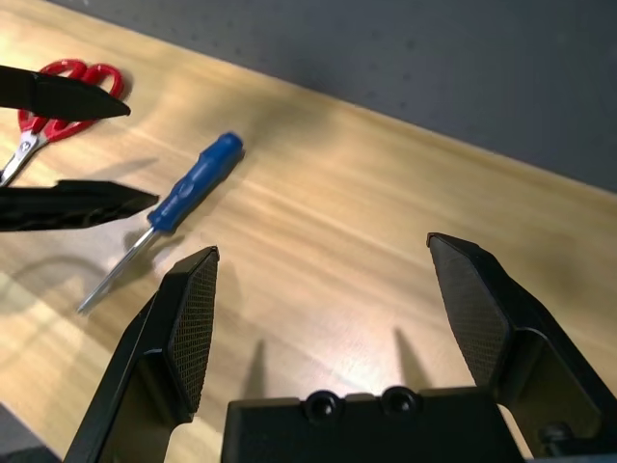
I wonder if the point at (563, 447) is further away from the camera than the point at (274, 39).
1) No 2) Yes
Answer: 1)
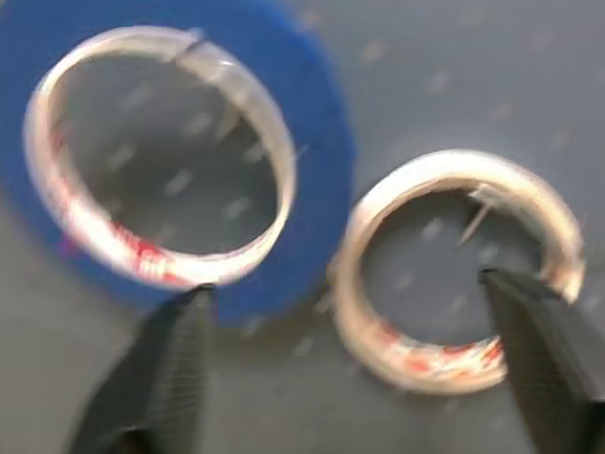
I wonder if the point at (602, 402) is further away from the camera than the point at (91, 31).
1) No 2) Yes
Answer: 1)
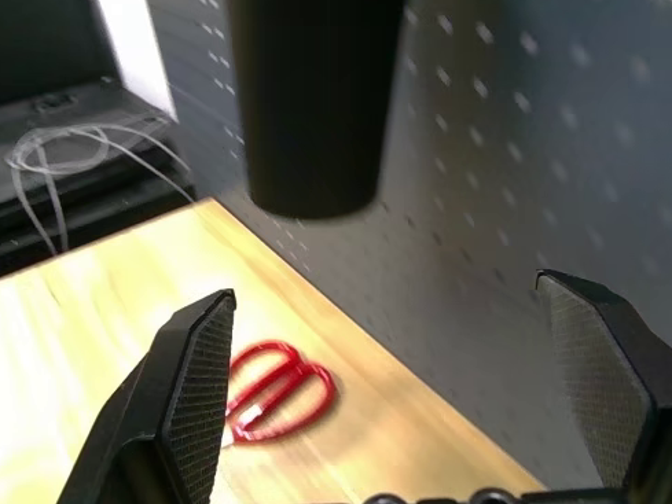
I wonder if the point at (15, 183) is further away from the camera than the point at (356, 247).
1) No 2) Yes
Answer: 2)
